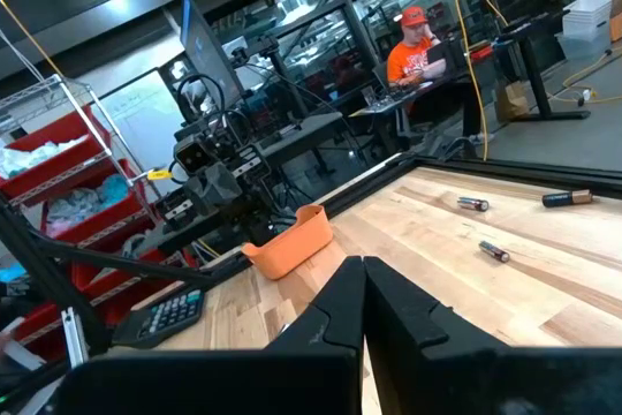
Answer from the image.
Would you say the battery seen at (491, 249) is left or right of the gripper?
right
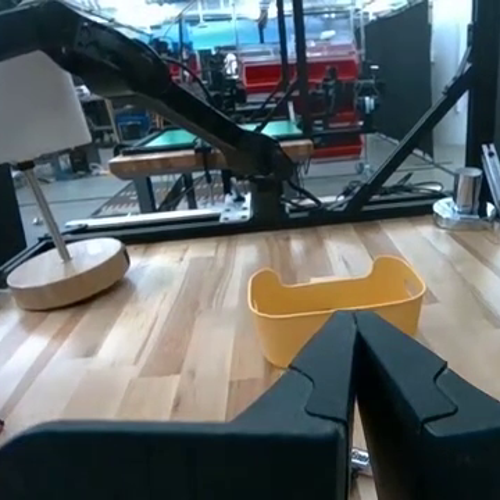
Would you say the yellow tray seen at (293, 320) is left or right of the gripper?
left
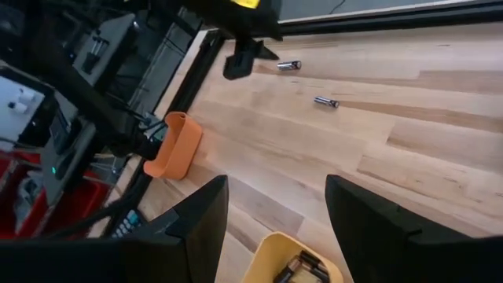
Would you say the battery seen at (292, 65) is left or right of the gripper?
right
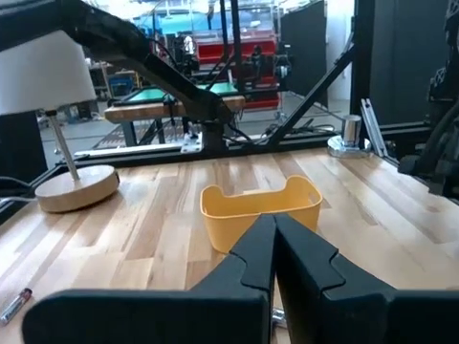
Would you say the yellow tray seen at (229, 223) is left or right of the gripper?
left
